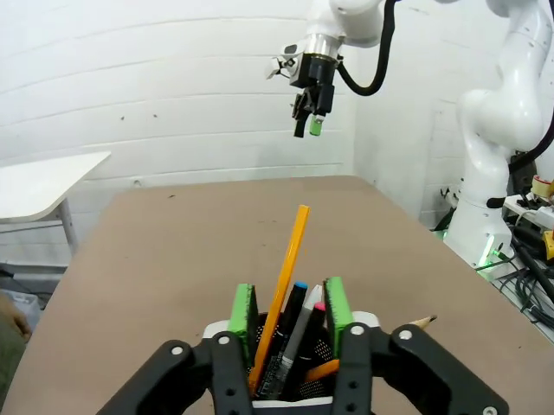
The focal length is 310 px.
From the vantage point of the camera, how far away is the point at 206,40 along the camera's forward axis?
1.379 m

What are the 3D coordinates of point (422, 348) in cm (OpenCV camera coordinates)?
(4.9, 4.6, 9.0)

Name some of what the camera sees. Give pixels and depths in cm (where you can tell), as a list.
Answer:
- small black metal-mesh pen holder (322,353)
- blue-capped dark pen (296,298): 19.5 cm
- orange-yellow wooden pencil (287,264)
- pink-tipped pen (319,308)

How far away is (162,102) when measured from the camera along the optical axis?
1.460 m

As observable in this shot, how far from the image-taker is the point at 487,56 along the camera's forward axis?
166.6cm

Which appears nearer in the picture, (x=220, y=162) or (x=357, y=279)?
(x=357, y=279)

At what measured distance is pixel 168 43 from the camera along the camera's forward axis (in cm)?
134.7

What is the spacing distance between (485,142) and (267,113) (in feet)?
3.936

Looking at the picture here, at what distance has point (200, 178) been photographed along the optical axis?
1653 mm

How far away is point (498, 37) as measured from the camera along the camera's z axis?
63.07 inches

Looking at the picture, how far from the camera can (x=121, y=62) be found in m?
1.332

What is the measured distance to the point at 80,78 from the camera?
1.309 metres

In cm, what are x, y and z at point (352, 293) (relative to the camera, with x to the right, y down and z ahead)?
(9.1, 9.8, 35.9)

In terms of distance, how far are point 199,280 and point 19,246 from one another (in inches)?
77.52

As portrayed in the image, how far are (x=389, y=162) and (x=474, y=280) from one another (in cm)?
149.7

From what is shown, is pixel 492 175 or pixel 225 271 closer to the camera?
pixel 225 271

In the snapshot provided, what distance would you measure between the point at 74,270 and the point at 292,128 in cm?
141.5

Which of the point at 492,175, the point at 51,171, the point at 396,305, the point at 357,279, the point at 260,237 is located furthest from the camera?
the point at 51,171
